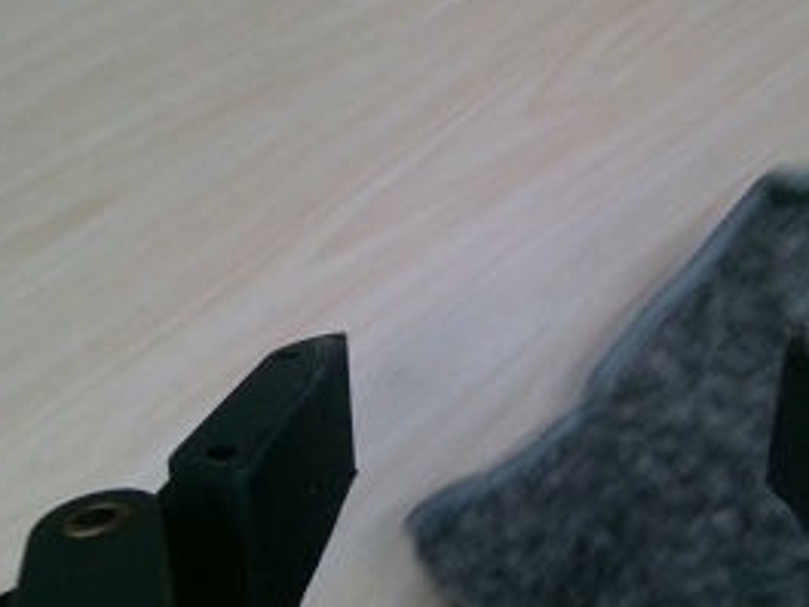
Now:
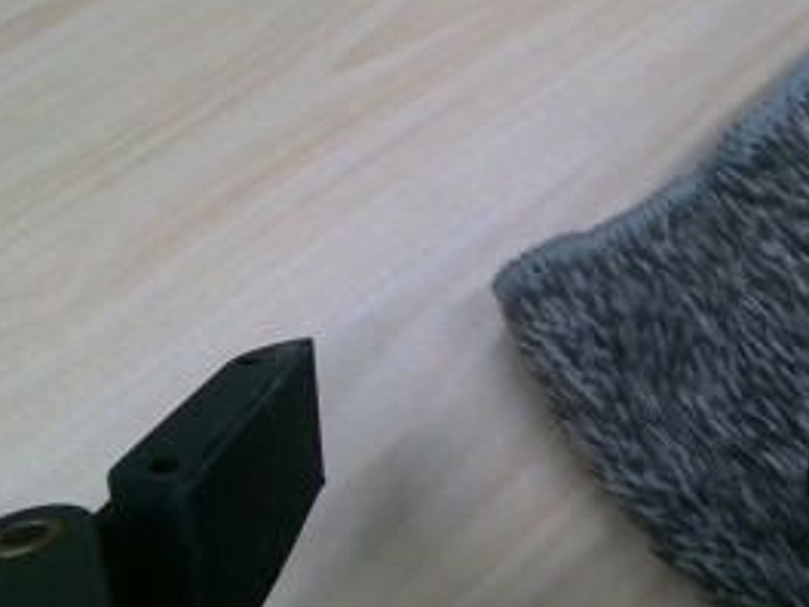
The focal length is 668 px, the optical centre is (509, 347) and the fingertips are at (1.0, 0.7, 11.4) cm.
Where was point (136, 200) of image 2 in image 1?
[150, 380]
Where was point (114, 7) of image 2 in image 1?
[136, 205]
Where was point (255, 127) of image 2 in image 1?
[249, 312]
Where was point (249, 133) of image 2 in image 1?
[244, 318]
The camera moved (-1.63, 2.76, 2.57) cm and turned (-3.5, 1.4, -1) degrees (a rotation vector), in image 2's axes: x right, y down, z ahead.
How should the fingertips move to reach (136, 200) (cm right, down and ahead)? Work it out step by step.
In image 1: (150, 380)
Lens distortion: small
Corrected for the turn = (150, 380) rotated by (3.5, -1.4, 1) degrees = (129, 333)
Shift in y = 333 - 200 = 133 px
Pixels from centre = 333 - 347 = -14 px
Depth = (focal length × move down - pixels from centre × move ahead) / shift = (668 × 2.76 - (-14) × 2.57) / 133 = (1843.68 - (-35.98)) / 133 = 1879.66 / 133 = 14.1 cm
Right of the camera = (x - centre x) × depth / focal length = (136 - 509) × 14.1 / 668 = -7.9 cm
Down from the camera = (y - centre y) × depth / focal length = (200 - 347) × 14.1 / 668 = -3.1 cm
From the fingertips = (right, down, depth) - fingertips = (-7.9, -3.1, 14.1) - (1.0, 0.7, 11.4) = (-8.9, -3.8, 2.7) cm
Is that point where the fingertips would close? no
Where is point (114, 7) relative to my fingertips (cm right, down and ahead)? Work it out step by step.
In image 1: (136, 205)
Lens distortion: small
Corrected for the turn = (136, 205) rotated by (3.5, -1.4, 1) degrees = (111, 152)
Shift in y = 152 - 7 = 145 px
Pixels from centre = 152 - 347 = -195 px
Depth = (focal length × move down - pixels from centre × move ahead) / shift = (668 × 2.76 - (-195) × 2.57) / 145 = (1843.68 - (-501.15)) / 145 = 2344.83 / 145 = 16.2 cm
Right of the camera = (x - centre x) × depth / focal length = (114 - 509) × 16.2 / 668 = -9.6 cm
Down from the camera = (y - centre y) × depth / focal length = (7 - 347) × 16.2 / 668 = -8.2 cm
From the fingertips = (right, down, depth) - fingertips = (-9.6, -8.2, 16.2) - (1.0, 0.7, 11.4) = (-10.6, -8.9, 4.8) cm
Is that point where the fingertips would close? no
